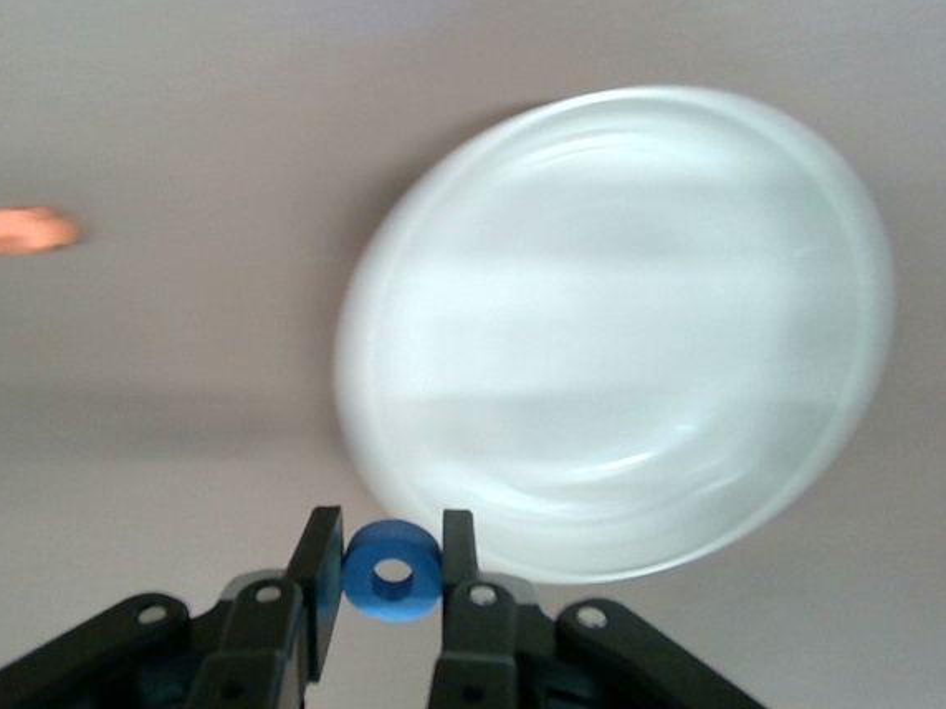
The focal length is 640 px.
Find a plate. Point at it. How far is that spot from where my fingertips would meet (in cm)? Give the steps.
Where the fingertips would meet: pixel (395, 547), depth ~ 16.4 cm
Plate: pixel (616, 331), depth ~ 25.3 cm
Forward = object depth - fingertip depth = 25.3 - 16.4 = 8.9 cm
Right of the fingertips ~ 8.1 cm
Down from the fingertips ~ -5.3 cm
Distance = sqrt(forward**2 + right**2 + down**2) = sqrt(8.9**2 + 8.1**2 + (-5.3)**2) = 13.1 cm
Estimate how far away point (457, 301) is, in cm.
24.1
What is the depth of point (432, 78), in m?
0.22
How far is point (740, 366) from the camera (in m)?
0.26
